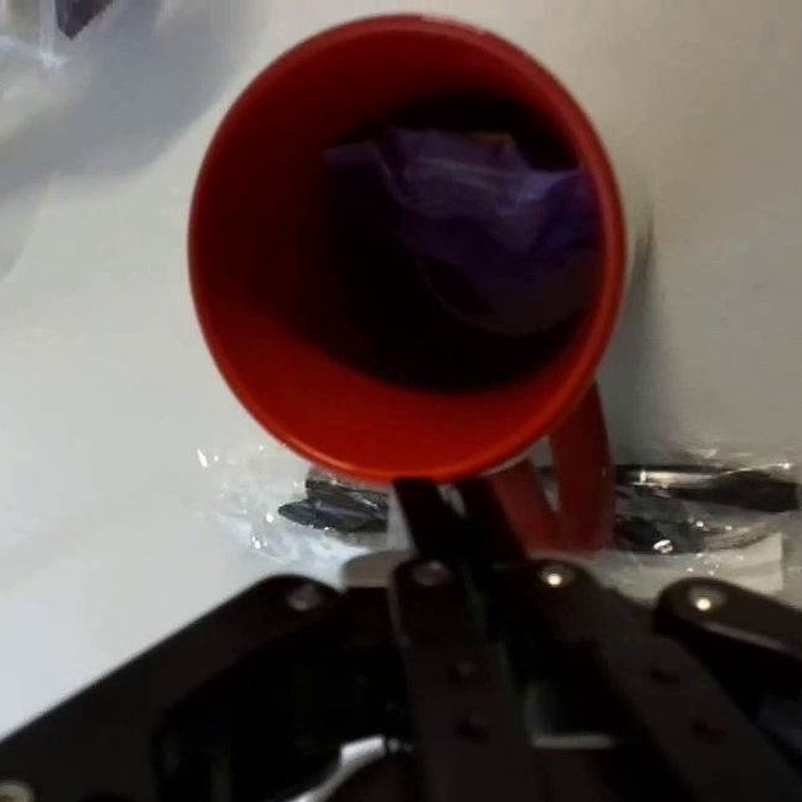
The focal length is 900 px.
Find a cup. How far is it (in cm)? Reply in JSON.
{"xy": [385, 388], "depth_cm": 21.6}
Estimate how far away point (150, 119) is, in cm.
31.1
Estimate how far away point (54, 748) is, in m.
0.09
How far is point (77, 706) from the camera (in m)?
0.10
